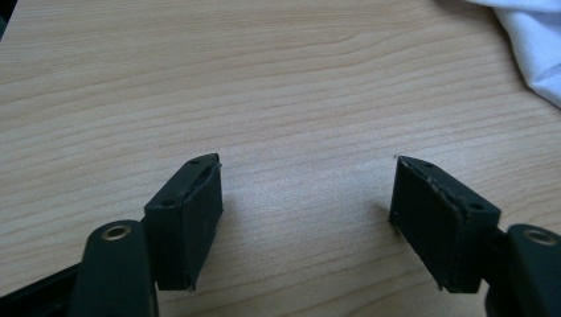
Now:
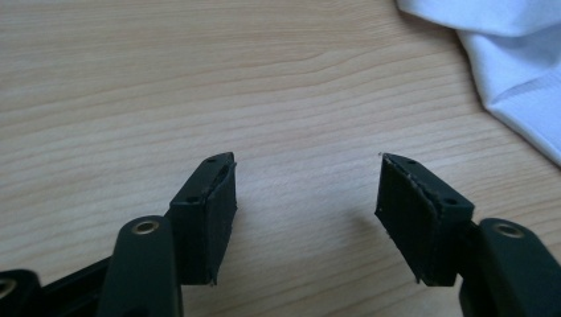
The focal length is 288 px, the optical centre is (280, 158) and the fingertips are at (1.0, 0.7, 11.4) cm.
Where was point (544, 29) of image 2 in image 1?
out of view
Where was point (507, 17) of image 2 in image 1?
out of view
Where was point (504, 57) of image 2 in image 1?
[549, 33]
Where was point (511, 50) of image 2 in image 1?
[556, 27]
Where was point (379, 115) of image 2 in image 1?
[414, 94]
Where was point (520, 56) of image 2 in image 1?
out of view
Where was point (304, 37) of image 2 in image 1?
[336, 21]
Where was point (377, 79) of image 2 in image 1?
[412, 60]
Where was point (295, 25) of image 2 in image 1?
[326, 10]
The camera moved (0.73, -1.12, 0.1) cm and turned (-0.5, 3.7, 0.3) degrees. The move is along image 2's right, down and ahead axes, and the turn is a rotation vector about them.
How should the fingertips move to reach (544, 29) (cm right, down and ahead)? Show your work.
Same point in image 1: out of view, so can't triangulate
Depth ≈ 14.4 cm
Right of the camera = (x - centre x) × depth / focal length = (544 - 280) × 14.4 / 288 = 13.2 cm
Down from the camera = (y - centre y) × depth / focal length = (29 - 158) × 14.4 / 288 = -6.5 cm
Offset = (right, down, depth) - fingertips = (13.2, -6.5, 14.4) - (1.0, 0.7, 11.4) = (12.2, -7.2, 3.0) cm
Would the fingertips close on that exact spot? no
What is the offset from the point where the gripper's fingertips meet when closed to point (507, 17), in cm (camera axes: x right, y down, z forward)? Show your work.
Same point in image 1: out of view, so can't triangulate
Depth ≈ 15.2 cm
Right of the camera = (x - centre x) × depth / focal length = (507 - 280) × 15.2 / 288 = 12.0 cm
Down from the camera = (y - centre y) × depth / focal length = (17 - 158) × 15.2 / 288 = -7.4 cm
Offset = (right, down, depth) - fingertips = (12.0, -7.4, 15.2) - (1.0, 0.7, 11.4) = (11.0, -8.1, 3.8) cm
Would the fingertips close on that exact spot? no
